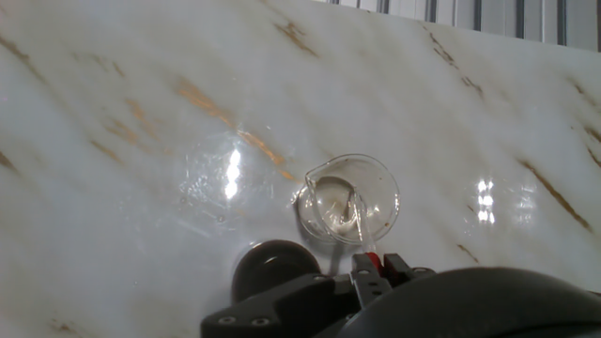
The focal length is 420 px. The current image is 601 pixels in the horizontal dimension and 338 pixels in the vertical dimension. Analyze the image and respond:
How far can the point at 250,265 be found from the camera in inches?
8.87

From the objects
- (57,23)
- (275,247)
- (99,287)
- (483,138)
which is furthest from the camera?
(483,138)

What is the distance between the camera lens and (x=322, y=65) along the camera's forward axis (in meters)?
0.355

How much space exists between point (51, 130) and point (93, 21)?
0.295 ft

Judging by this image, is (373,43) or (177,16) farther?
(373,43)

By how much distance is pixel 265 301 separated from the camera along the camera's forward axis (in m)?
0.120

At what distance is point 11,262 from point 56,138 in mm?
90

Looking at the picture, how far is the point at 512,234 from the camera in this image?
363 mm

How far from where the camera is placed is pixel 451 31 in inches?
15.03

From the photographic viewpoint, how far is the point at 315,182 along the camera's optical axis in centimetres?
32.9

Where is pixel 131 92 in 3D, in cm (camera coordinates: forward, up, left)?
(32.3, 5.9, 13.2)

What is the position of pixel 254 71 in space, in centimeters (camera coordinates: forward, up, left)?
(34.3, 8.0, 4.2)

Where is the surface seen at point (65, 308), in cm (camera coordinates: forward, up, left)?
(29.3, -9.4, 16.5)

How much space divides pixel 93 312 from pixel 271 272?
156 mm

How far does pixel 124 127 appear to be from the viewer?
318 mm

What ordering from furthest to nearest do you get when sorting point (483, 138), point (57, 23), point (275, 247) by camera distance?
1. point (483, 138)
2. point (57, 23)
3. point (275, 247)

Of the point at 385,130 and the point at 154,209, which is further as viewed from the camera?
the point at 385,130

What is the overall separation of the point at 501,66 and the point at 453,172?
112mm

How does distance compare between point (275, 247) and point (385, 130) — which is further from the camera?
point (385, 130)

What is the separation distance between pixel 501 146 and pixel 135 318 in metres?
0.325

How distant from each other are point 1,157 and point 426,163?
0.322 metres

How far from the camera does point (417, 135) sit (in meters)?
0.361

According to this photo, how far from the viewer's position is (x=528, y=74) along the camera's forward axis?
1.279ft
